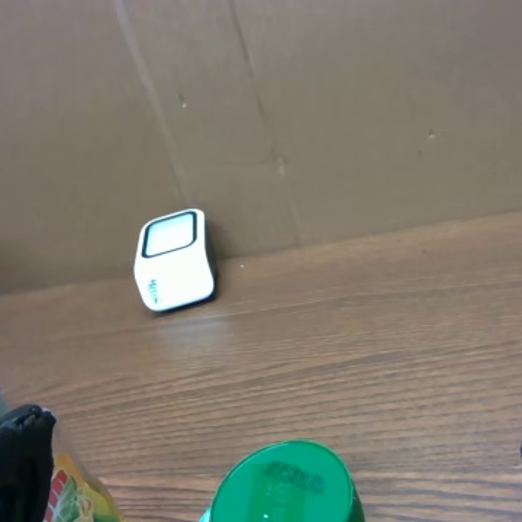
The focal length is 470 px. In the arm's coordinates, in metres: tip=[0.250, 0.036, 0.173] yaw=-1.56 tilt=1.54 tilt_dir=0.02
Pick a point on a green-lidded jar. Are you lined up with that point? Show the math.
Green-lidded jar: at (289, 485)
Spot straight below the gripper: below the image
Offset right in the image ~ -0.032 m
Offset up in the image ~ 0.073 m
Image right, in the arm's axes = (cos(yaw), sin(yaw)) = (cos(-1.56), sin(-1.56)) = (0.011, -1.000)
Image up, in the arm's axes = (-sin(yaw), cos(yaw)) = (1.000, 0.011)
Move = offset right * image right + offset up * image up = -0.032 * (0.011, -1.000) + 0.073 * (1.000, 0.011) = (0.073, 0.033) m
New position = tip + move = (0.250, 0.036) + (0.073, 0.033) = (0.323, 0.069) m
Distance to move = sqrt(0.073**2 + 0.033**2) = 0.080 m
Lined up (within 0.02 m)? 0.080 >= 0.02, so no
